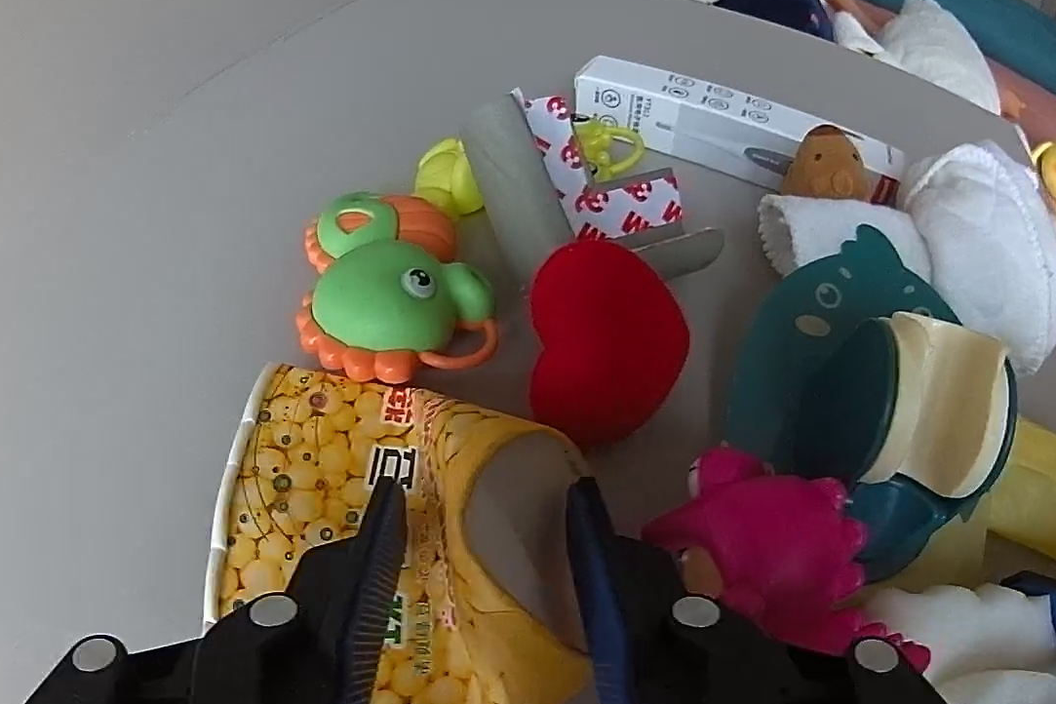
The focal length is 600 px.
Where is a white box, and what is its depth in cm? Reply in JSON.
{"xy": [722, 128], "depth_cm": 21.0}
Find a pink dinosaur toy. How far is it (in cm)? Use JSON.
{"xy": [781, 542], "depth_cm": 9.4}
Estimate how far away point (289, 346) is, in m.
0.17
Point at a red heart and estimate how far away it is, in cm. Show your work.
Pixel: (613, 335)
Edges: (608, 241), (610, 442)
Apparent size = √((610 - 608)² + (442 - 241)²) = 201 px
Actual size ≈ 4.7 cm
Distance from the camera = focal length · actual size / apparent size = 600 · 4.7 / 201 = 14.0 cm
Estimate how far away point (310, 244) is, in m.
0.18
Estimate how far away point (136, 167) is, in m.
0.25
